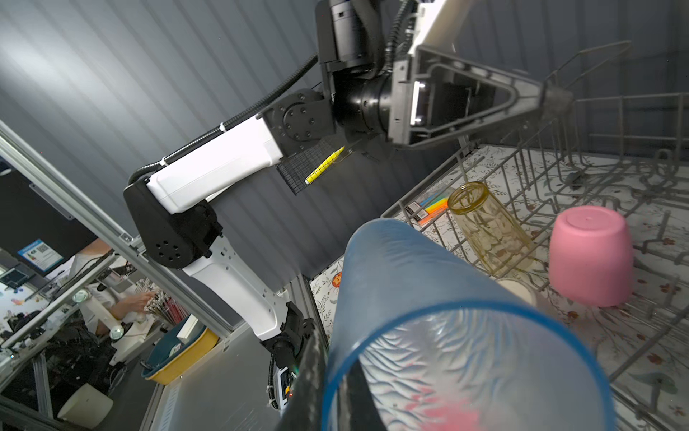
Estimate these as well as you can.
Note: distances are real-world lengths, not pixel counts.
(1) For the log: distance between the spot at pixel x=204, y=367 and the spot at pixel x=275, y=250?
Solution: about 38.1 cm
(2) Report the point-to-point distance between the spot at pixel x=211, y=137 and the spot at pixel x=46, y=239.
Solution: about 68.0 cm
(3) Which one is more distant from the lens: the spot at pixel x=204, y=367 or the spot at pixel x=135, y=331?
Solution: the spot at pixel x=135, y=331
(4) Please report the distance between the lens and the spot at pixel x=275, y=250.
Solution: about 77.0 cm
